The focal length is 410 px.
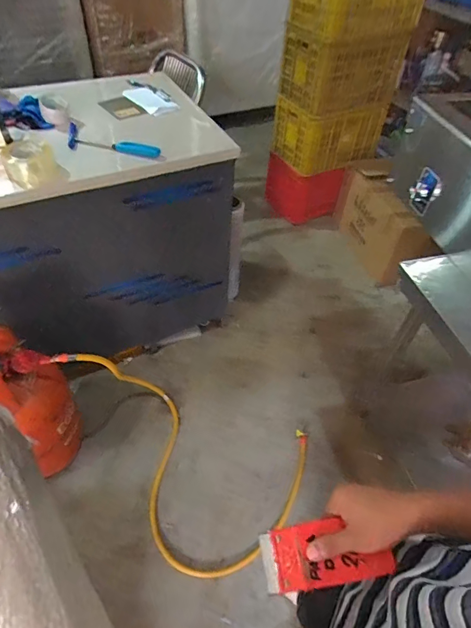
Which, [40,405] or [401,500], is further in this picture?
[40,405]

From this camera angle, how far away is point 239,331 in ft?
6.33

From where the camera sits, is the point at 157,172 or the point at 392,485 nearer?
the point at 157,172

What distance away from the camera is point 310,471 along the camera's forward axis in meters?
1.54

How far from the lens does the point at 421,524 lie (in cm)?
46.2

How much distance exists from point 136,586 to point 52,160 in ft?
4.18

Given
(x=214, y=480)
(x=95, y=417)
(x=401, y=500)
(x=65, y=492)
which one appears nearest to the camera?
(x=401, y=500)

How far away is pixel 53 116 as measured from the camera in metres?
1.31

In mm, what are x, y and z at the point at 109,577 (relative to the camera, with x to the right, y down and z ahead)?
(-382, 795, 1226)

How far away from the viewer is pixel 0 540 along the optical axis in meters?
0.29

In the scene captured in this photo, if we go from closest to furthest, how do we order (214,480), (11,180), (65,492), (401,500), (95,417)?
1. (401,500)
2. (11,180)
3. (65,492)
4. (214,480)
5. (95,417)

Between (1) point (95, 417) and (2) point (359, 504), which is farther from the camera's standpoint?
(1) point (95, 417)

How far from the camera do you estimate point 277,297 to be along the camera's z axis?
2.06 metres

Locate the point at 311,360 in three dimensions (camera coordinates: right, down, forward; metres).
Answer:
(0.350, 0.213, 1.873)

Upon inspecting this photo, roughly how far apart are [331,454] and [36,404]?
3.457 ft

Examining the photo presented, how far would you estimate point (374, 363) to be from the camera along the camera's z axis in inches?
71.98

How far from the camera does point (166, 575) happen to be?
124.9 cm

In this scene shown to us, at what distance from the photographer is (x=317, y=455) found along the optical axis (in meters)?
1.55

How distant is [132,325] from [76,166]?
744 mm

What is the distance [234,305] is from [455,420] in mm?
1045

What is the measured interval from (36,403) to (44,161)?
2.222ft

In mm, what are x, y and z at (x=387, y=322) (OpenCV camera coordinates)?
(708, 40, 1888)

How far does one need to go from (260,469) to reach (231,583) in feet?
1.27
